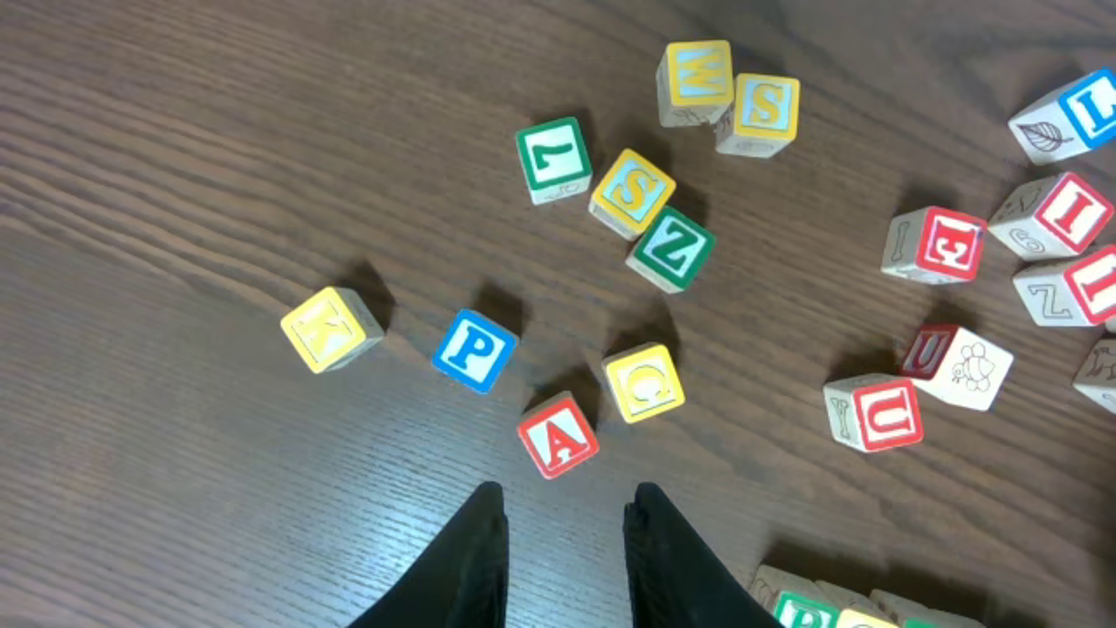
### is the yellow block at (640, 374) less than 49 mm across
yes

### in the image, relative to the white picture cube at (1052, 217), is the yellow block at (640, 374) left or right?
left

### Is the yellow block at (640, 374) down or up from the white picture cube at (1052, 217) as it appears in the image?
down

